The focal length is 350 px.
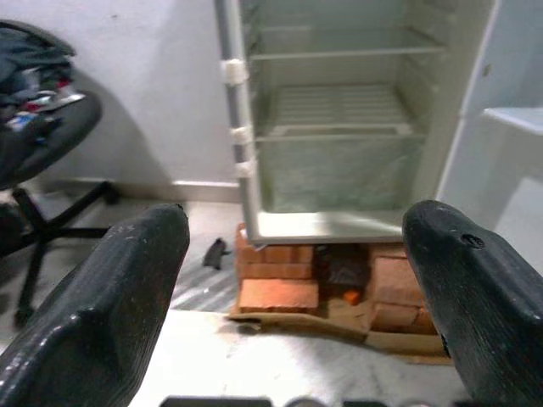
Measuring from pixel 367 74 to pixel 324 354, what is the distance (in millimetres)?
730

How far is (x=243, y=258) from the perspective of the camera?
91.6cm

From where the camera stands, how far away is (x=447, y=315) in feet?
0.256

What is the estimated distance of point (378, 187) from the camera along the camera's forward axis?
0.856 meters

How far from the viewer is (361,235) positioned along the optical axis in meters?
0.836

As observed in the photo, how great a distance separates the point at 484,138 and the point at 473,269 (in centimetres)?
54.1

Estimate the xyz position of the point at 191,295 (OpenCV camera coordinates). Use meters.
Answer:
(-0.236, 0.266, 1.006)

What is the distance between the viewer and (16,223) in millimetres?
875

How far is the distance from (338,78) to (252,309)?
65.2 cm

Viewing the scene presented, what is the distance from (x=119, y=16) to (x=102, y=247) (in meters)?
1.129

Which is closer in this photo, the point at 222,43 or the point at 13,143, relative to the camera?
the point at 222,43

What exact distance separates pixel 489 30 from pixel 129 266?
0.564 m

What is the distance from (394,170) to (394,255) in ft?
0.677

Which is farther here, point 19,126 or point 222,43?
point 19,126

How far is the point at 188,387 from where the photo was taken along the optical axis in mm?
800

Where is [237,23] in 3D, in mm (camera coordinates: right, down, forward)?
(-57, -289, 551)

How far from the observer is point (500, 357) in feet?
0.203

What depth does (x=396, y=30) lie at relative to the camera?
2.782ft

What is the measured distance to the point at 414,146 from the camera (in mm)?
779

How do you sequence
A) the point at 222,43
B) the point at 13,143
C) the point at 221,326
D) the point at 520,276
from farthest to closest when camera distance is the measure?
the point at 221,326 → the point at 13,143 → the point at 222,43 → the point at 520,276

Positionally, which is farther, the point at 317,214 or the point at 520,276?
the point at 317,214

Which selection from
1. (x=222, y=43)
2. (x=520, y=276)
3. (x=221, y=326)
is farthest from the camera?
(x=221, y=326)

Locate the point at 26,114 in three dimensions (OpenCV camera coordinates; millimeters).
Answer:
(-590, -214, 825)
